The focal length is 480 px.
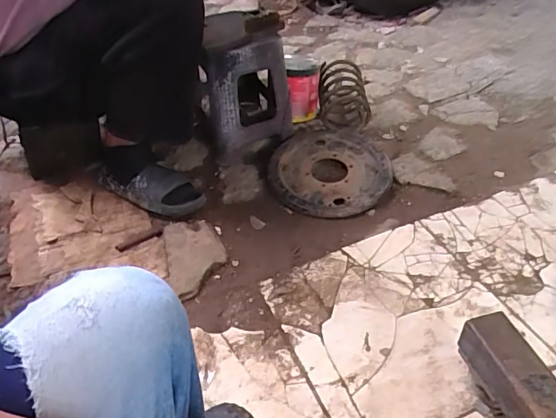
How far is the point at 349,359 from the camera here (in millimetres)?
821

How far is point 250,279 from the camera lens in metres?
0.979

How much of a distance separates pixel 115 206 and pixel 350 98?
704 millimetres

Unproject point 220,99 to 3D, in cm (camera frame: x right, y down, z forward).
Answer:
(-13.7, -26.0, 113.4)

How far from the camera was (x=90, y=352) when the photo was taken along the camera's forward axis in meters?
0.318

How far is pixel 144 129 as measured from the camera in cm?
102.5

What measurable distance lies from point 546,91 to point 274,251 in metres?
1.042

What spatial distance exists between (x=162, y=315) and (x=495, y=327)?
0.509m

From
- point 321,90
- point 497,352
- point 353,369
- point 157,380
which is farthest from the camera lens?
point 321,90

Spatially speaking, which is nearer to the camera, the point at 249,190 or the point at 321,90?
the point at 249,190

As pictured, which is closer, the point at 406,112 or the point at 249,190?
the point at 249,190

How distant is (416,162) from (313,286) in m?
0.462

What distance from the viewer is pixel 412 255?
1008 mm

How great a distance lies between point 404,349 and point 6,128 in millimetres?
1116

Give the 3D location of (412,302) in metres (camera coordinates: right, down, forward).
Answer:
(0.257, 0.178, 0.912)

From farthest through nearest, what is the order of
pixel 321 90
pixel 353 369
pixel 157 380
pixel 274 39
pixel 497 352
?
1. pixel 321 90
2. pixel 274 39
3. pixel 353 369
4. pixel 497 352
5. pixel 157 380

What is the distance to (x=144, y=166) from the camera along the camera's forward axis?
3.651ft

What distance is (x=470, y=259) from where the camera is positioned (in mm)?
993

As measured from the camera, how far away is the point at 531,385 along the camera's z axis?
0.594 meters

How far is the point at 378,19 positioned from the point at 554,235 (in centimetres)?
120.7

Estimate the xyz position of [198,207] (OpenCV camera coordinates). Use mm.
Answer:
(-187, -4, 1119)

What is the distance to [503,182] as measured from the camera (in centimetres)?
114.8
